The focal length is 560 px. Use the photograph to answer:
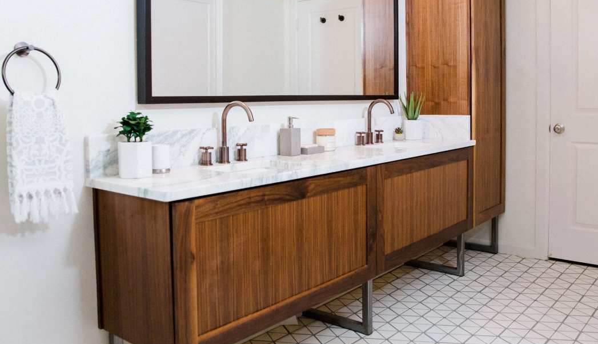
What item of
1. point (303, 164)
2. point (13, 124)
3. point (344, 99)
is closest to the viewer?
point (13, 124)

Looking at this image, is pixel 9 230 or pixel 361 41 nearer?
pixel 9 230

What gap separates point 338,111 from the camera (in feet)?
9.94

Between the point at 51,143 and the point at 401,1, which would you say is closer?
the point at 51,143

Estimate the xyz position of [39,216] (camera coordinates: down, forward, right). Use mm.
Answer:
(134, 1703, -789)

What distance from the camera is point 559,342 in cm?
248

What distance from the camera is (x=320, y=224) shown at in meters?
2.14

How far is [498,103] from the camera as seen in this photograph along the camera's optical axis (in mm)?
3718

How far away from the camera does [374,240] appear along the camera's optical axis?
8.12ft

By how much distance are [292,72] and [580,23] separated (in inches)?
80.1

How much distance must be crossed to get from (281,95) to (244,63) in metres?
0.28

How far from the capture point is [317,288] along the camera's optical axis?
216 cm

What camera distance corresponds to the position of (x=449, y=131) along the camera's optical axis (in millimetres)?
3532

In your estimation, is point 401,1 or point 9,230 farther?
point 401,1

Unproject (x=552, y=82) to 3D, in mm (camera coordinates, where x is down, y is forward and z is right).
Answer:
(-589, 3623, 1658)

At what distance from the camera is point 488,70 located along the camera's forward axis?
140 inches

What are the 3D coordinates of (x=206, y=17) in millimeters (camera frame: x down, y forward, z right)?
(-626, 2237, -375)

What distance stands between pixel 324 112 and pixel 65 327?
162 cm

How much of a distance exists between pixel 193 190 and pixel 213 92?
0.75 metres

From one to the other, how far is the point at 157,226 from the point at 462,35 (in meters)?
2.45

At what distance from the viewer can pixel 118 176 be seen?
1920mm

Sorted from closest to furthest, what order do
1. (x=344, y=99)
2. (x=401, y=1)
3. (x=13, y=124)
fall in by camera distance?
1. (x=13, y=124)
2. (x=344, y=99)
3. (x=401, y=1)

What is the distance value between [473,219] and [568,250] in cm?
79
